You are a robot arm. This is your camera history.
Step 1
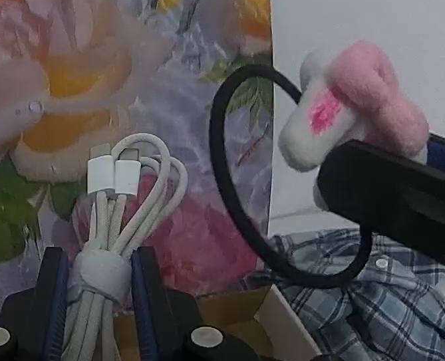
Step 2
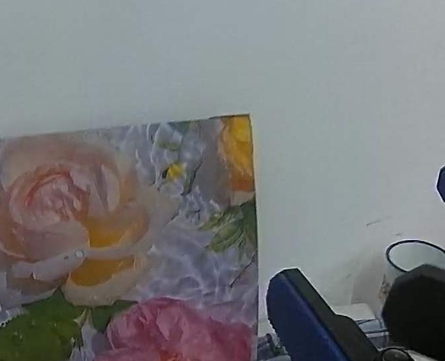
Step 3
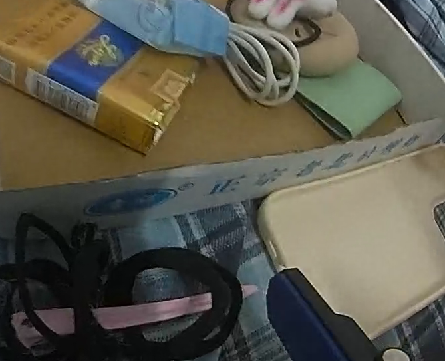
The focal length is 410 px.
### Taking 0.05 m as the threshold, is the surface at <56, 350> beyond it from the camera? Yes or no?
yes

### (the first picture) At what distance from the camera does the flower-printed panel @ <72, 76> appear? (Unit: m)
~0.262 m

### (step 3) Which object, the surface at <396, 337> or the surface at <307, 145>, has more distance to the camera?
the surface at <307, 145>

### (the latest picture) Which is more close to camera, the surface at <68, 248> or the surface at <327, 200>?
the surface at <68, 248>

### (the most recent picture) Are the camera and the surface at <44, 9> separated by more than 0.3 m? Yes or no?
no

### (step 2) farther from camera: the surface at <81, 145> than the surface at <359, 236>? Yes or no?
no

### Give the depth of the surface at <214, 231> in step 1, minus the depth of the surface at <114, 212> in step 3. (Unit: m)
0.212 m

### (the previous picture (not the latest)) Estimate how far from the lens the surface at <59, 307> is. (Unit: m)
~0.367 m

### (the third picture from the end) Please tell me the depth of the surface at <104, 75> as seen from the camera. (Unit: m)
~0.271 m

